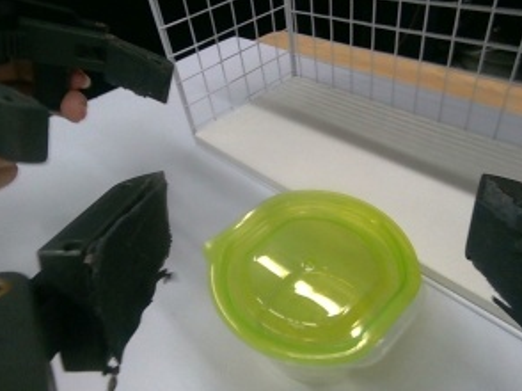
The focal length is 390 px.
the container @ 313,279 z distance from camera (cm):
19.9
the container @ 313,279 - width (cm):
10.0
